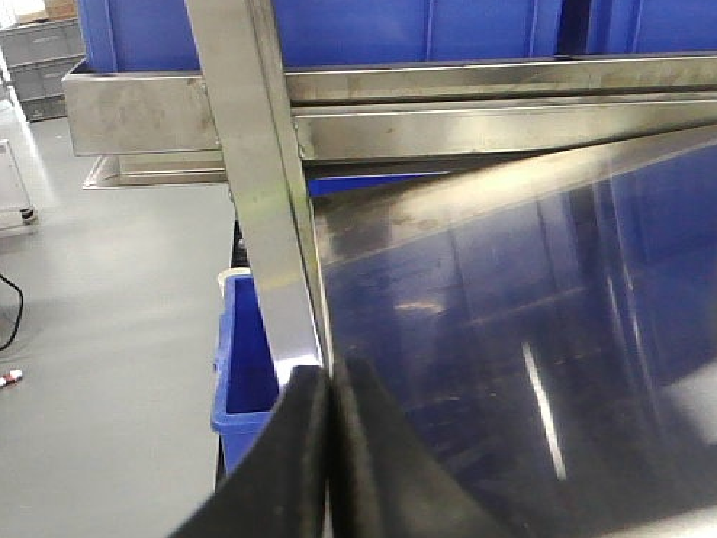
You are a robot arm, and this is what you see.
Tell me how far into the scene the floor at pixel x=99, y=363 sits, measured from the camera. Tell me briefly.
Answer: 1983 mm, roughly.
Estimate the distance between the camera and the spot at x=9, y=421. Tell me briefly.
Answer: I'd say 1805 mm.
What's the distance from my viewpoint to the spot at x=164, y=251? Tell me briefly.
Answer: It's roughly 2549 mm from the lens.
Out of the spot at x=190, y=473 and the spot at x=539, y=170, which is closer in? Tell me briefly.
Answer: The spot at x=539, y=170 sits closer.
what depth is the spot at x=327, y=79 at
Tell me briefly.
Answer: The spot at x=327, y=79 sits about 624 mm away.
